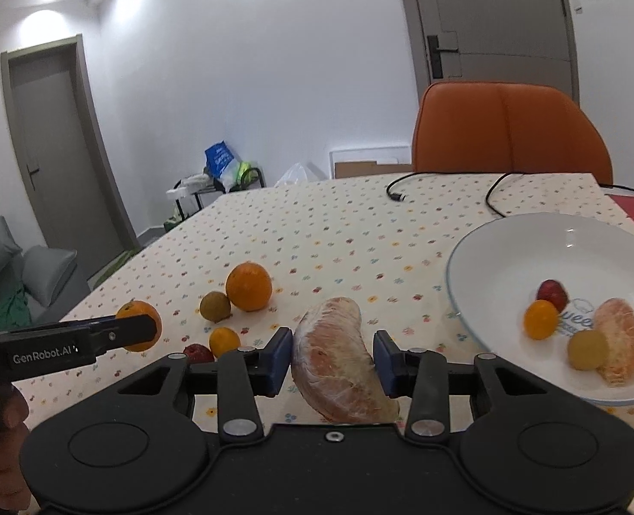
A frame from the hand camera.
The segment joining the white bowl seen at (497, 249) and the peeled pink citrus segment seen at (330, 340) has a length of 18 cm.
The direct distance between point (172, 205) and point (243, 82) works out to 117 cm.
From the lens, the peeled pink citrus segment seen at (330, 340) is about 12 cm away.
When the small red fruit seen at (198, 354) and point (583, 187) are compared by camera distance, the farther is point (583, 187).
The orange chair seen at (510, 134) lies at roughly 55 cm from the camera.
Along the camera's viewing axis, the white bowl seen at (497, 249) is 23 cm out.
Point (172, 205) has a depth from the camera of 236 cm.
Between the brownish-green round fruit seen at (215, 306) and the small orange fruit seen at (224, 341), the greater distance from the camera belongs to the brownish-green round fruit.
